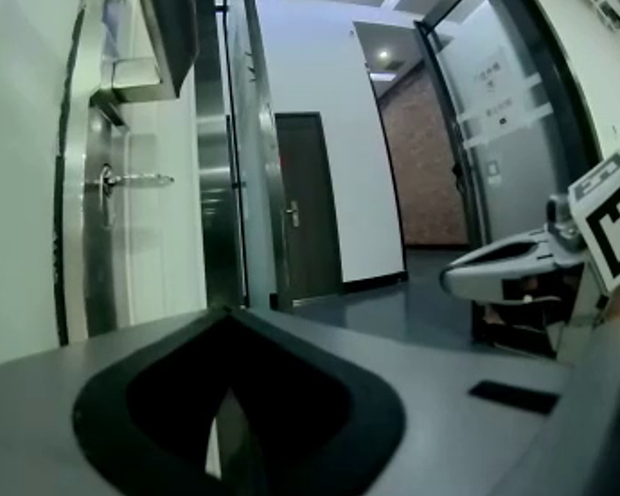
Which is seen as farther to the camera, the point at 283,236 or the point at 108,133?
the point at 283,236

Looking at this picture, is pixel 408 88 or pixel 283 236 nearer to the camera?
pixel 283 236

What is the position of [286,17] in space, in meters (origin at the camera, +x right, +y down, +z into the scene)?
(-0.124, -3.292, 3.054)

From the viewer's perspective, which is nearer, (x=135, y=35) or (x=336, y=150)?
(x=135, y=35)

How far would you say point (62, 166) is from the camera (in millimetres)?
88

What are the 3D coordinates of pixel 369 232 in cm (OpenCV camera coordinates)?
(74.3, -17.7, 355.8)

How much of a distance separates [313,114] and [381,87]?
134.5 cm

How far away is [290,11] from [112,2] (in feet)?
14.442

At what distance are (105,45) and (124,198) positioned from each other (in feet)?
0.344

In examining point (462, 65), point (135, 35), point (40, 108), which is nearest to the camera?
point (40, 108)

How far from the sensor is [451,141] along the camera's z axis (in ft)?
5.692

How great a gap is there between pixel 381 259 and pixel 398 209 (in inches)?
26.93

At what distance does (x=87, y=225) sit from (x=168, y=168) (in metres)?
0.116

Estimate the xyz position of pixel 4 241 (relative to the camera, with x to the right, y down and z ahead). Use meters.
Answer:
(-0.102, 0.006, 0.057)

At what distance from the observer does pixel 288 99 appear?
314.4 centimetres

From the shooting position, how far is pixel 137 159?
0.553 feet

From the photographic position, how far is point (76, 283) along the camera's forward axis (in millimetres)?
100

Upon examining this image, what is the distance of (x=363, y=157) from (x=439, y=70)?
1868mm

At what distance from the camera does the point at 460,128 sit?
5.566 feet

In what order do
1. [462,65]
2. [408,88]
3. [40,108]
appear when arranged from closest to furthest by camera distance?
[40,108], [462,65], [408,88]

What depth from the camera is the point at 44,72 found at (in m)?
0.063

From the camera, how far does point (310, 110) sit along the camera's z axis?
3.248 meters

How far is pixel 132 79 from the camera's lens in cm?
11.3
